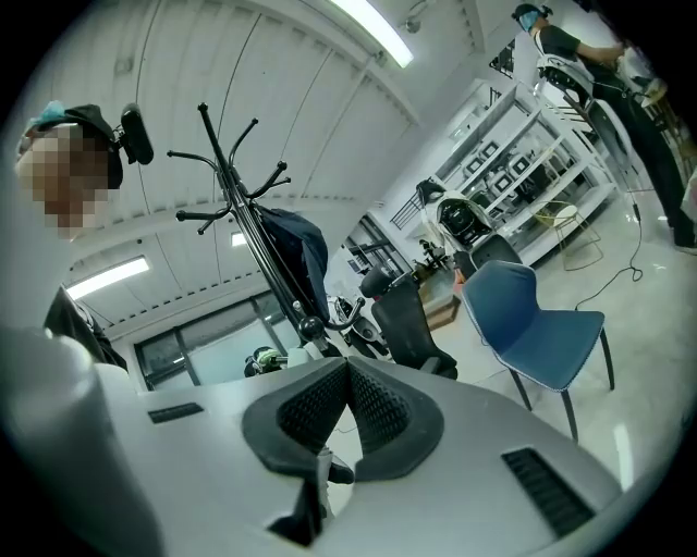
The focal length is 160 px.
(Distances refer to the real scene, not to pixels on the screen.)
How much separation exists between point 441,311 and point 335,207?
2.61m

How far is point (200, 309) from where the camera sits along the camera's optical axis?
2408 millimetres

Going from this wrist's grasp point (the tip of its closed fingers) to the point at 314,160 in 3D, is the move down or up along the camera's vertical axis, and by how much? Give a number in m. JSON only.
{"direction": "up", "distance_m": 1.594}

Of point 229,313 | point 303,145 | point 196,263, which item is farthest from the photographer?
point 229,313

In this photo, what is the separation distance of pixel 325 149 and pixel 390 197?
5013mm

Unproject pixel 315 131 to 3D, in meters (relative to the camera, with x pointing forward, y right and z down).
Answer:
(1.523, -0.378, -1.689)

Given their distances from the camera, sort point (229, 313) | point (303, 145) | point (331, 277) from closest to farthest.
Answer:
point (303, 145)
point (229, 313)
point (331, 277)

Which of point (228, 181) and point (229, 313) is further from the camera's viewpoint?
point (229, 313)

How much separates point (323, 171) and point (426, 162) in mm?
5010

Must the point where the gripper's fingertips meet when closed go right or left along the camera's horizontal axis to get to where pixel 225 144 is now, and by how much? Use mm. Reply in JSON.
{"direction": "left", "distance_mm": 1130}

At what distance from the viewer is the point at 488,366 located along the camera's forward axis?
1050mm

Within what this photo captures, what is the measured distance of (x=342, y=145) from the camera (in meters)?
1.91

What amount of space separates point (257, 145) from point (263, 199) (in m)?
0.72

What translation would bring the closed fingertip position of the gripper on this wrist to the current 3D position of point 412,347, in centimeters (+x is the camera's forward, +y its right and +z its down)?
(86.2, 41.9, 40.5)

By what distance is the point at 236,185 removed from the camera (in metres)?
0.32

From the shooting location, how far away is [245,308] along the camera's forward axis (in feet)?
10.32

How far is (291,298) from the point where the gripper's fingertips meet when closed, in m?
0.17

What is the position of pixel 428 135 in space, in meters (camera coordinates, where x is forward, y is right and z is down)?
(2.577, 1.666, -2.920)

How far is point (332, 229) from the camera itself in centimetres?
359.4

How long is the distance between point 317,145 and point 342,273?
3.10 meters

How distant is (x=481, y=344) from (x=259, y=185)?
10.189ft

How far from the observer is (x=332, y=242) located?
4.16 metres

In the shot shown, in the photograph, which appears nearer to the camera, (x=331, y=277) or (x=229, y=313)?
(x=229, y=313)

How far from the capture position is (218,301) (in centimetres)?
264.9

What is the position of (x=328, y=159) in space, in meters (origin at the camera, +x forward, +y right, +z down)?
(2.011, -0.273, -1.639)

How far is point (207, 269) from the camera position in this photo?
7.124 feet
